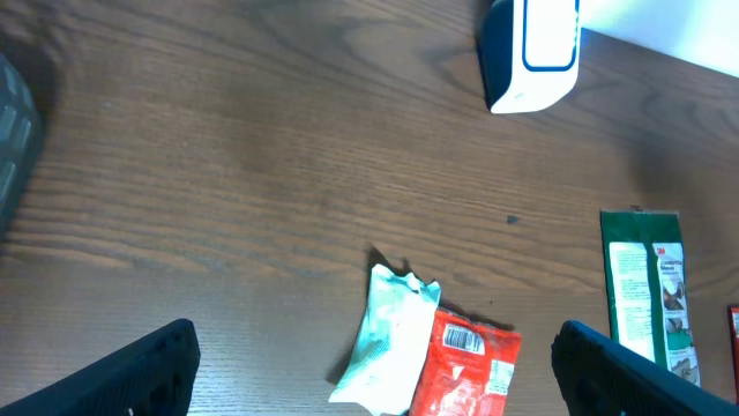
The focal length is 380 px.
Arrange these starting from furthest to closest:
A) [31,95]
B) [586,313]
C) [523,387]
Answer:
[586,313], [523,387], [31,95]

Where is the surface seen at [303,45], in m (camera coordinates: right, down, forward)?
(-0.071, -0.165, 0.380)

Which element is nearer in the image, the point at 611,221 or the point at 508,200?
the point at 508,200

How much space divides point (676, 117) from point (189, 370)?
69.0 centimetres

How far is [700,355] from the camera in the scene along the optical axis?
50.2 cm

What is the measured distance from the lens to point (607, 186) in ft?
1.596

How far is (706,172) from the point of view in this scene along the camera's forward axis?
0.550 meters

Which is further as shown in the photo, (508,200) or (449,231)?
(508,200)

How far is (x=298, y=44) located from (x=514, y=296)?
1.170ft

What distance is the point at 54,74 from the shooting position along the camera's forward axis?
309 mm

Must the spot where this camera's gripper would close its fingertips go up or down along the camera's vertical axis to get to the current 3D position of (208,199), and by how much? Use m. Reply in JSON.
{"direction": "up", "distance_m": 0.042}

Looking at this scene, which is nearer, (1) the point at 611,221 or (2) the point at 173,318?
(2) the point at 173,318

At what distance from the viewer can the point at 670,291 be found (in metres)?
0.478

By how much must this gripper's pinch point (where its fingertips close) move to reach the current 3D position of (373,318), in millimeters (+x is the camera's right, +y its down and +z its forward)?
(2, 69, 254)

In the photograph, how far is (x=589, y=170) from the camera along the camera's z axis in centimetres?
48.0

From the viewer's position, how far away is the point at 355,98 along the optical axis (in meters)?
0.390

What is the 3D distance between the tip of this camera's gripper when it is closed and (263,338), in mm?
271

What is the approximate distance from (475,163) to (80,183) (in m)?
0.378

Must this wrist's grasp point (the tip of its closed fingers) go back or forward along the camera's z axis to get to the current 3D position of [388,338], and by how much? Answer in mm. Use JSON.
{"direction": "forward", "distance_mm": 244}

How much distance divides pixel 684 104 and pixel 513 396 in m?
0.499

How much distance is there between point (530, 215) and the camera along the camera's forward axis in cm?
44.2

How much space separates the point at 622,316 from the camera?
1.496 ft

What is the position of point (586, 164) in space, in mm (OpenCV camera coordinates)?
(274, -56, 479)

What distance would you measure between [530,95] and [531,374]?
0.310 m

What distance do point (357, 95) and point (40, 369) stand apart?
0.354 meters

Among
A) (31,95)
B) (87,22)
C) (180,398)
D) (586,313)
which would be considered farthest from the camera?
(586,313)

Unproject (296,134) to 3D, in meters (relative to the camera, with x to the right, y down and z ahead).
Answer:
(-0.074, -0.072, 0.366)
